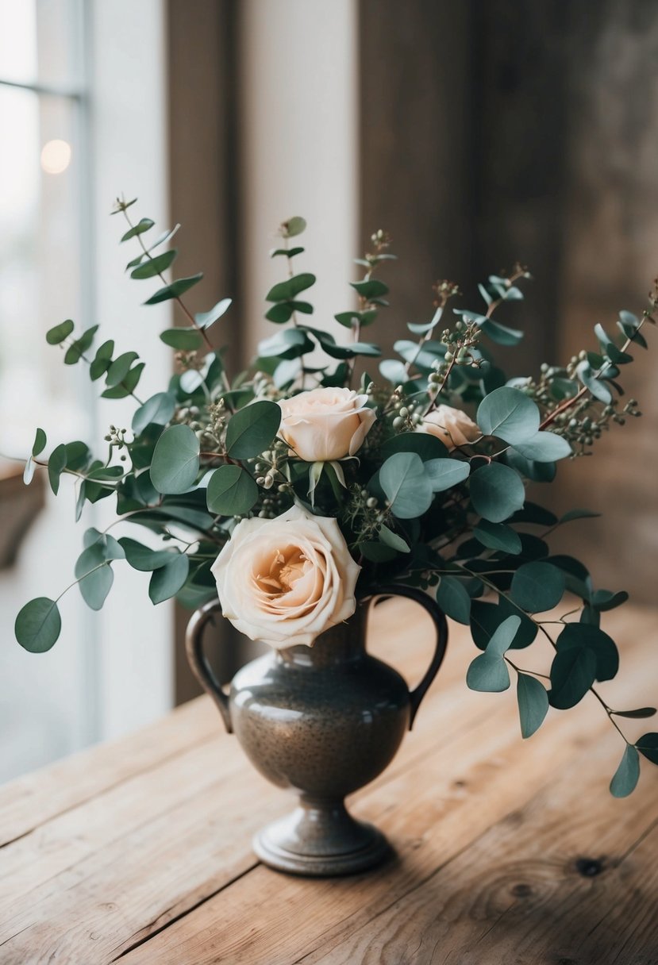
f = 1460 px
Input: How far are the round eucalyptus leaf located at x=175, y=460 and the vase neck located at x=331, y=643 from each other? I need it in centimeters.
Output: 18.8
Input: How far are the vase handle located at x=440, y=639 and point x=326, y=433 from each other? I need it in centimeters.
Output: 19.6
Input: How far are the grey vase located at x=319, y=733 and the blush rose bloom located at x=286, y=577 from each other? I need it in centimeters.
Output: 13.7
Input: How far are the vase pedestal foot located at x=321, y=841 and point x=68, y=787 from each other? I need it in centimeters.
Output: 24.9
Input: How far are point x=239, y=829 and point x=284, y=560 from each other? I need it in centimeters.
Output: 30.0
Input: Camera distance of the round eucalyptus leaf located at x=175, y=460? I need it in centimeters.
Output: 91.4
